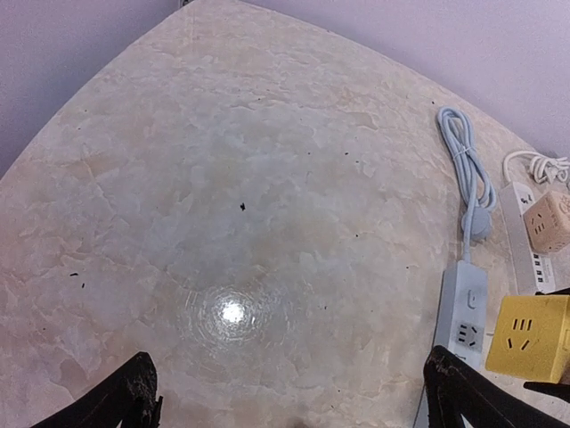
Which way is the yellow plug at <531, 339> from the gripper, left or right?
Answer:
Right for the yellow plug at <531, 339>.
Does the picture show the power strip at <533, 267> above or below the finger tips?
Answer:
In the picture, the power strip at <533, 267> is above the finger tips.
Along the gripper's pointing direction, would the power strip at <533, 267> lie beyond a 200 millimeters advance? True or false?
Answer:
False.
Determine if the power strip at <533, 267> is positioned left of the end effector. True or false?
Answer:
False.
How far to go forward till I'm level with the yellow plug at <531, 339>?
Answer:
Looks like 0.041 meters.
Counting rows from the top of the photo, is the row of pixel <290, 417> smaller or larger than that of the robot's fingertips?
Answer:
The row number is larger for pixel <290, 417>.
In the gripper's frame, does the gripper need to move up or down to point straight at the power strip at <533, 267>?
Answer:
The gripper should go down.
